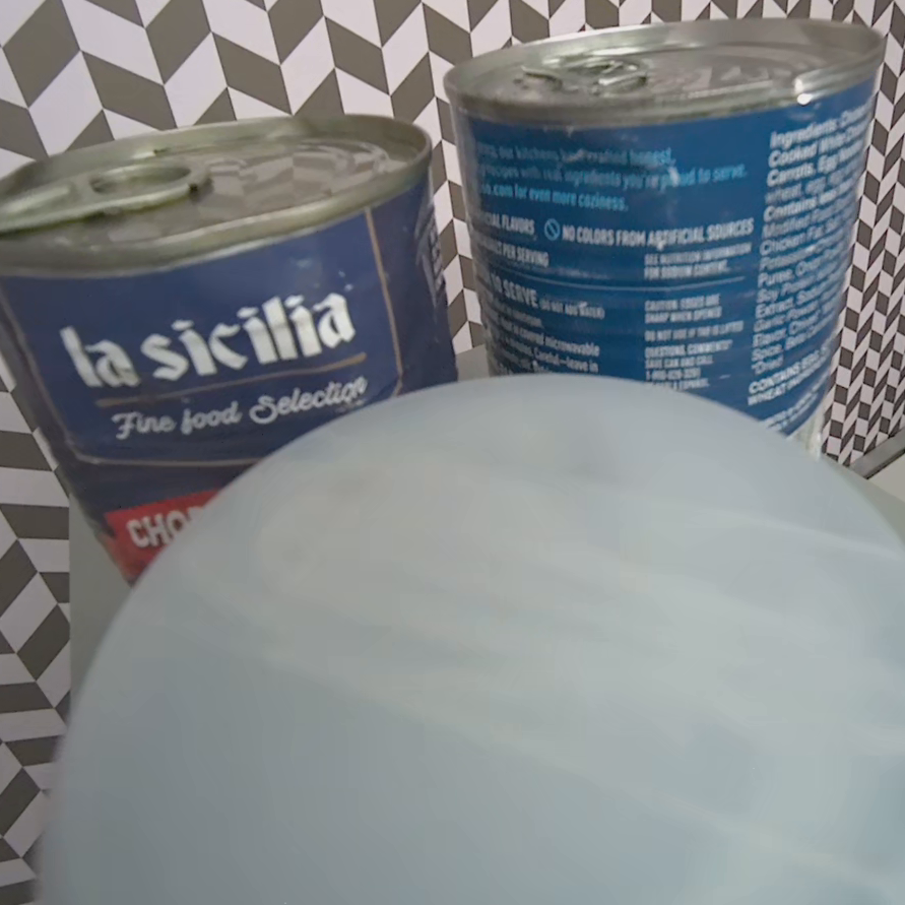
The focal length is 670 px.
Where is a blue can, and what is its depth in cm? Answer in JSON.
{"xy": [663, 151], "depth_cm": 10.7}
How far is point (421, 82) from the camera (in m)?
0.35
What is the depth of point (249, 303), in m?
0.09
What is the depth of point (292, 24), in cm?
30.4
